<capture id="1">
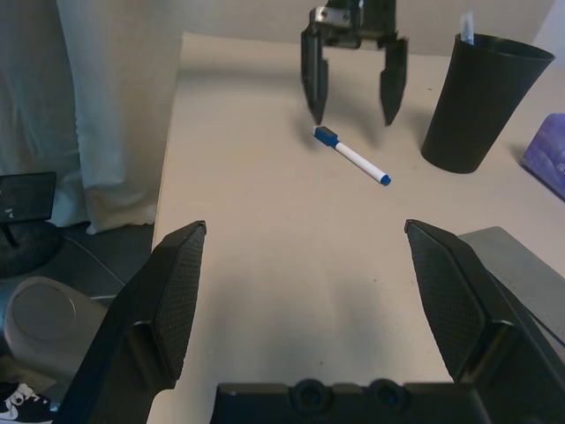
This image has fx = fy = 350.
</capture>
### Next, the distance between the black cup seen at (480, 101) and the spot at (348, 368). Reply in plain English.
The vector from the black cup seen at (480, 101) to the spot at (348, 368) has a length of 26 centimetres.

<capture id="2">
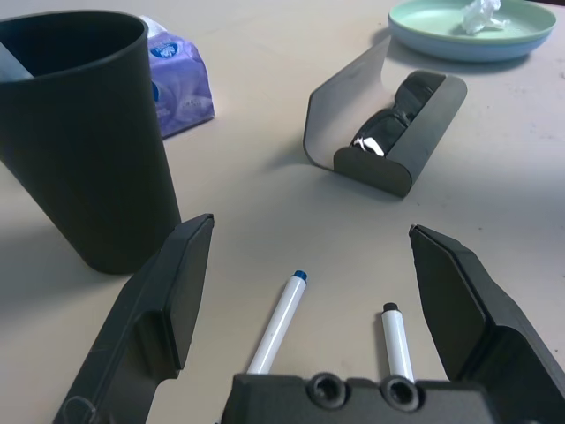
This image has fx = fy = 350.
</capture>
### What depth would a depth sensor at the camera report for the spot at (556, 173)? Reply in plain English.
The distance from the camera to the spot at (556, 173) is 25 centimetres.

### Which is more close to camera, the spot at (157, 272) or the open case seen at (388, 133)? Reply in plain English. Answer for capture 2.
Of the spot at (157, 272) and the open case seen at (388, 133), the shallower in depth is the spot at (157, 272).

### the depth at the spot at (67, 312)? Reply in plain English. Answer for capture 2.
Looking through the camera, the spot at (67, 312) is about 18 centimetres away.

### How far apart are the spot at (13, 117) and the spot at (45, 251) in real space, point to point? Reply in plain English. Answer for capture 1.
A string stretched from the spot at (13, 117) to the spot at (45, 251) would measure 37 centimetres.

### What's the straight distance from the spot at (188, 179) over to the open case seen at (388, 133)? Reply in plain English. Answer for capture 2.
The estimated distance from the open case seen at (388, 133) to the spot at (188, 179) is 15 centimetres.

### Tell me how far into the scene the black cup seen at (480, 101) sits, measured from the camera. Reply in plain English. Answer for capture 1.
From the lens, the black cup seen at (480, 101) is about 31 centimetres away.

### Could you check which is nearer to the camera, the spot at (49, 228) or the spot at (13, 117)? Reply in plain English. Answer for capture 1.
Comparing the spot at (49, 228) with the spot at (13, 117), the nearer to the camera is the spot at (13, 117).

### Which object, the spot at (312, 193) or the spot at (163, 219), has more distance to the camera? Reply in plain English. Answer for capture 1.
Of the spot at (312, 193) and the spot at (163, 219), the one sitting further away is the spot at (312, 193).

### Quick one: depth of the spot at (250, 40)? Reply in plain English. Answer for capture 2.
The depth of the spot at (250, 40) is 45 centimetres.

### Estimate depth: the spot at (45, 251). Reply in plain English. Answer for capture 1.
The z-distance from the camera to the spot at (45, 251) is 99 centimetres.

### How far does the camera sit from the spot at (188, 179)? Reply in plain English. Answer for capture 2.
The camera sees the spot at (188, 179) at a depth of 26 centimetres.

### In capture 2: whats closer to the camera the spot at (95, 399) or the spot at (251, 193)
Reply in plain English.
For the spot at (95, 399) versus the spot at (251, 193), closer to the camera is the spot at (95, 399).

